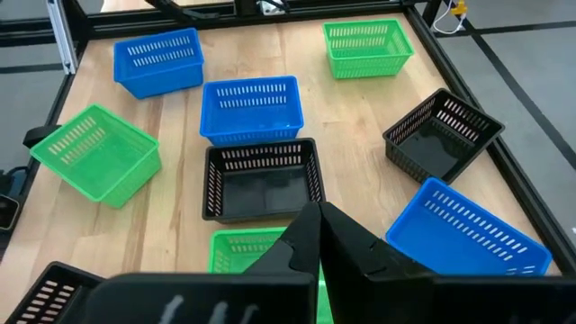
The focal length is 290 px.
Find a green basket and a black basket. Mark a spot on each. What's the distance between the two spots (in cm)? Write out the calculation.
Green basket: pixel (99, 152), depth: about 46.7 cm
Black basket: pixel (443, 134), depth: about 47.0 cm
Gap across the image: about 55.8 cm
Depth gap = 47.0 - 46.7 = 0.3 cm
Total distance = sqrt(gap across the image^2 + depth gap^2) = sqrt(55.8^2 + 0.3^2) = 55.8 cm
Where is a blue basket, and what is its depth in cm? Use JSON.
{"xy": [158, 59], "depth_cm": 57.6}
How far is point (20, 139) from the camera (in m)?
0.506
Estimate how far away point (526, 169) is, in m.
1.305
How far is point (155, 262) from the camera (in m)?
0.374
